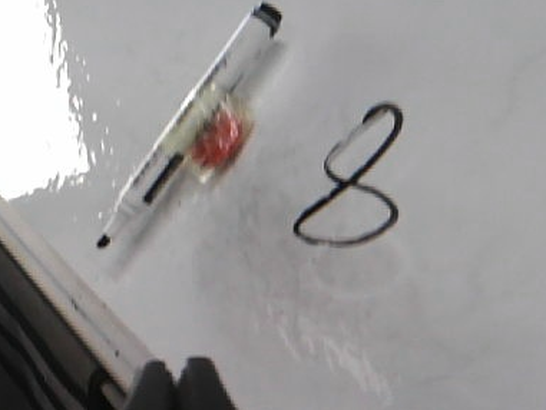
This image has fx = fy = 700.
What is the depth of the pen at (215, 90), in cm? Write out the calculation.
Physical span ≈ 13.4 cm
Edge pixels: (121, 227), (273, 8)
Span in the image = √((273 − 121)² + (227 − 8)²) = 267 px
Depth = focal length × physical span / span in the image = 700 × 13.4 / 267 = 35.1 cm
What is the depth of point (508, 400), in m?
0.217
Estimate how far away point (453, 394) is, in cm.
22.8
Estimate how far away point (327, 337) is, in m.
0.264
